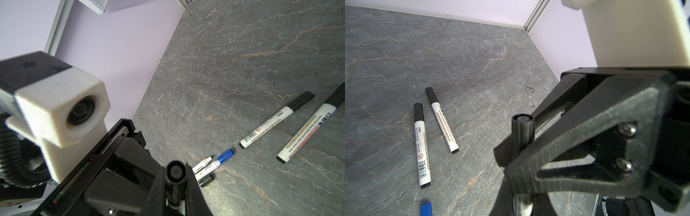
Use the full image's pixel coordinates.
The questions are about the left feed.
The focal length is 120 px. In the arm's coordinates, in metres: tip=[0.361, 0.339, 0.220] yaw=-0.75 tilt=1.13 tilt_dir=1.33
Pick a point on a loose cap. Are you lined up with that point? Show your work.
Loose cap: pixel (206, 180)
Where the gripper would land if lowered straight down: (254, 168)
Error right in the picture ≈ -0.096 m
Error up in the picture ≈ -0.023 m
Picture right, in the arm's axes = (cos(yaw), sin(yaw)) = (cos(-0.75), sin(-0.75)) = (0.732, -0.682)
Picture up, in the arm's axes = (-sin(yaw), cos(yaw)) = (0.682, 0.732)
Move = error right × picture right + error up × picture up = -0.096 × (0.732, -0.682) + (-0.023) × (0.682, 0.732) = (-0.086, 0.049) m
Target = tip + move = (0.361, 0.339) + (-0.086, 0.049) = (0.275, 0.388) m
Length of the move = √((-0.086)² + 0.049²) = 0.099 m
Lined up (within 0.02 m)? 0.099 ≥ 0.02, so no
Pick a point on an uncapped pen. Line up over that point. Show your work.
Uncapped pen: pixel (202, 163)
Where the gripper would land if lowered straight down: (254, 168)
Error right in the picture ≈ -0.102 m
Error up in the picture ≈ 0.010 m
Picture right, in the arm's axes = (cos(yaw), sin(yaw)) = (cos(-0.75), sin(-0.75)) = (0.732, -0.682)
Picture up, in the arm's axes = (-sin(yaw), cos(yaw)) = (0.682, 0.732)
Move = error right × picture right + error up × picture up = -0.102 × (0.732, -0.682) + 0.010 × (0.682, 0.732) = (-0.068, 0.077) m
Target = tip + move = (0.361, 0.339) + (-0.068, 0.077) = (0.293, 0.416) m
Length of the move = √((-0.068)² + 0.077²) = 0.103 m
Lined up before moving (within 0.02 m)? 0.103 ≥ 0.02, so no
